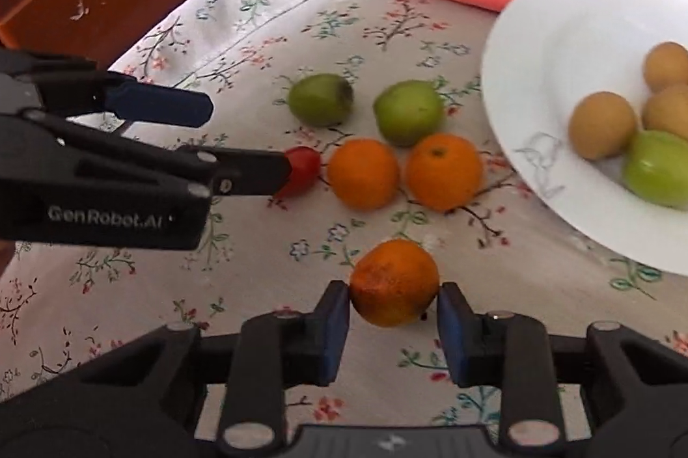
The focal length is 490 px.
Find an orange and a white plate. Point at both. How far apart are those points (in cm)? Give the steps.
Orange: pixel (442, 168), depth: about 19.2 cm
White plate: pixel (579, 34), depth: about 23.7 cm
Offset in the image plane: about 10.9 cm
Depth offset = 23.7 - 19.2 = 4.5 cm
Straight-line distance = sqrt(offset in the image plane^2 + depth offset^2) = sqrt(10.9^2 + 4.5^2) = 11.8 cm
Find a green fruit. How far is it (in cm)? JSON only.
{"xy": [666, 172], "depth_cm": 16.1}
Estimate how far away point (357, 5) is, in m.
0.329
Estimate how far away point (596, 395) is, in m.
0.075
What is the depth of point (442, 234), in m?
0.200
